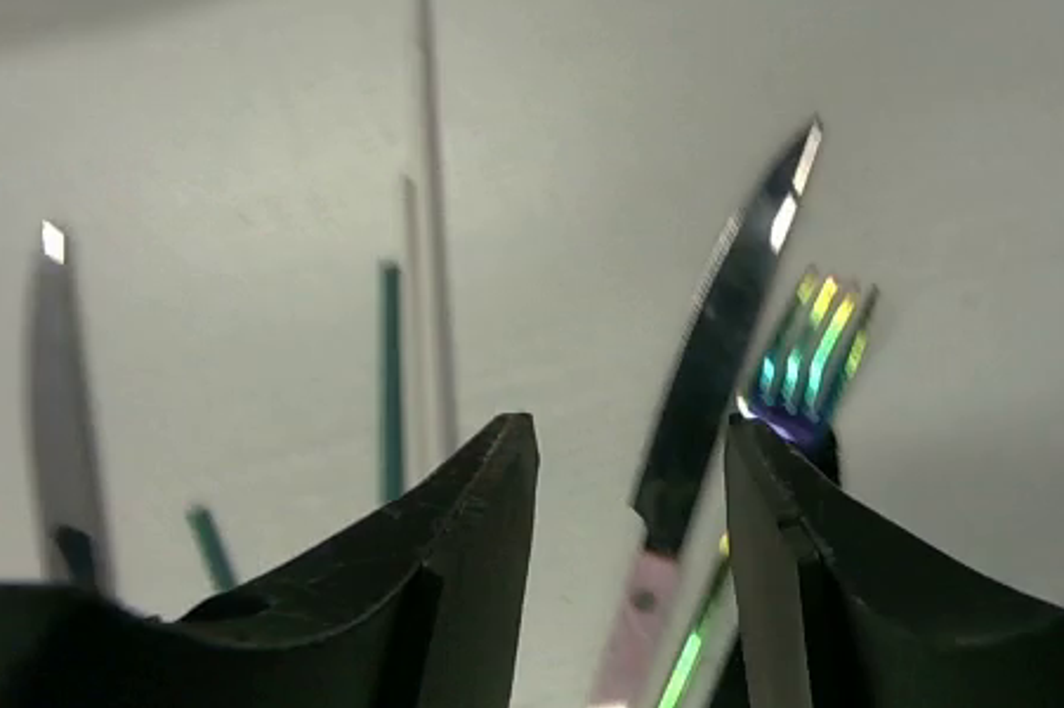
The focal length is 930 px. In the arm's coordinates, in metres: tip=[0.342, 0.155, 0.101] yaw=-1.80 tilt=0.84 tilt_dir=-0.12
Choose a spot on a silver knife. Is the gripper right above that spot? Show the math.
Silver knife: pixel (64, 459)
Where the gripper would land: (677, 377)
Error right in the image ~ -0.179 m
Error up in the image ~ -0.025 m
Image right, in the arm's axes = (cos(yaw), sin(yaw)) = (cos(-1.80), sin(-1.80)) = (-0.227, -0.974)
Image up, in the arm's axes = (-sin(yaw), cos(yaw)) = (0.974, -0.227)
Move = error right * image right + error up * image up = -0.179 * (-0.227, -0.974) + (-0.025) * (0.974, -0.227) = (0.016, 0.180) m
Goal = tip + move = (0.342, 0.155) + (0.016, 0.180) = (0.358, 0.335) m
Distance to move = sqrt(0.016**2 + 0.180**2) = 0.181 m
Lined up (within 0.02 m)? 0.181 >= 0.02, so no
